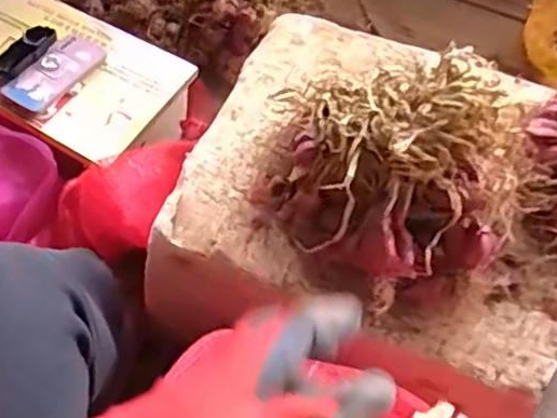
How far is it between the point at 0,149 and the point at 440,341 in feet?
1.913

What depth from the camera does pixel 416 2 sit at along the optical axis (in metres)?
1.434

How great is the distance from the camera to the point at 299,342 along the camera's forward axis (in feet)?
1.142

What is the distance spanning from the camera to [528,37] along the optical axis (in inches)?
52.32

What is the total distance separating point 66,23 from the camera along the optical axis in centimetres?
98.1

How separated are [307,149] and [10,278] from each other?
309 millimetres

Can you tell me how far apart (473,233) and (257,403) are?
37.1 centimetres

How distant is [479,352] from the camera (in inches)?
25.25

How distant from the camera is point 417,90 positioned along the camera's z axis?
592 millimetres

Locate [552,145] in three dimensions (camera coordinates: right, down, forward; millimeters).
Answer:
(253, -65, 709)

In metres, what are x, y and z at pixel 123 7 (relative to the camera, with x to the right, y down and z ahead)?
(-0.286, -0.376, 1.134)

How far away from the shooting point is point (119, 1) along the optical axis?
1138 millimetres

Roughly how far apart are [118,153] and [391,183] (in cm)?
39.1

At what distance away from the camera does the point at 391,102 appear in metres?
0.588

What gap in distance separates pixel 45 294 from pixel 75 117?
48.9 centimetres

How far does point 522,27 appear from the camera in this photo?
1349 millimetres

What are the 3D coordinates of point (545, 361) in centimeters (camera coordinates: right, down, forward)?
(22.3, 13.2, 65.0)
